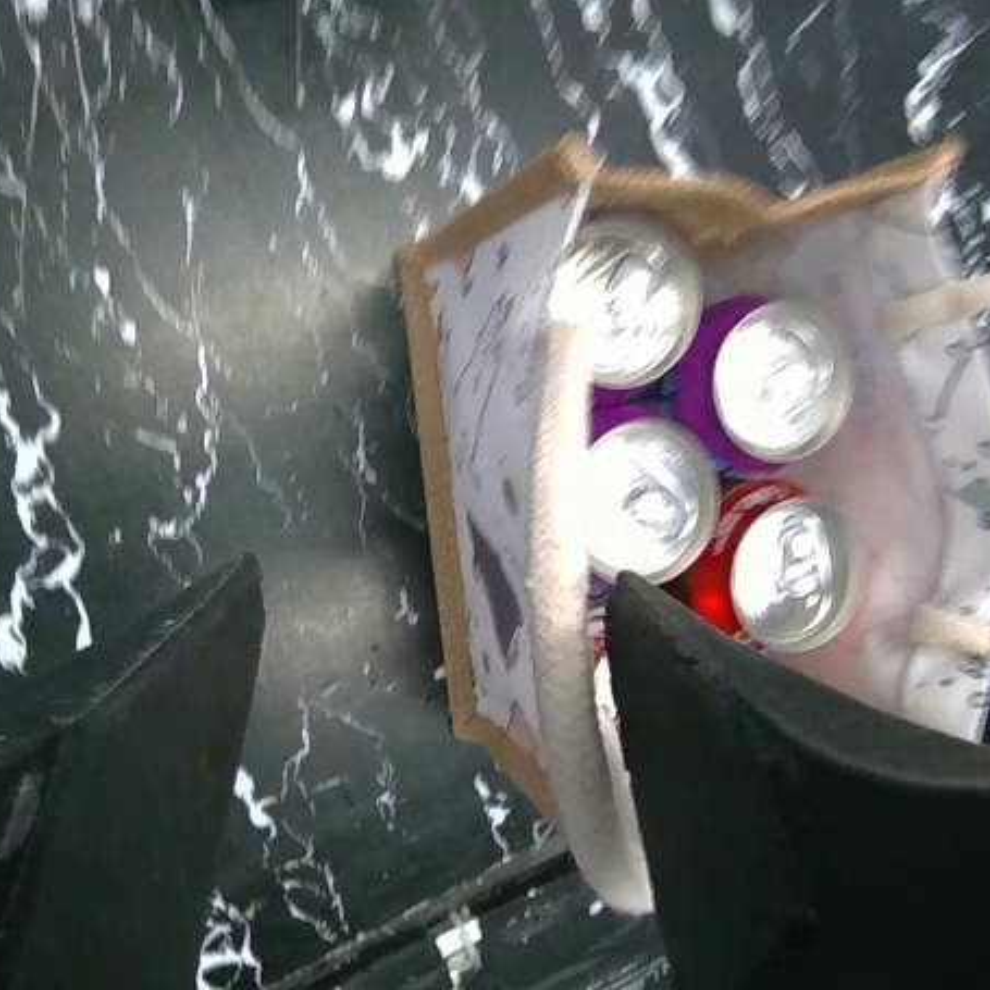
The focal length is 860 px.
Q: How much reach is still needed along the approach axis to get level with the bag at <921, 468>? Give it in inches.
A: 5
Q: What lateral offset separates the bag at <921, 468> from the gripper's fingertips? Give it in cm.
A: right by 17
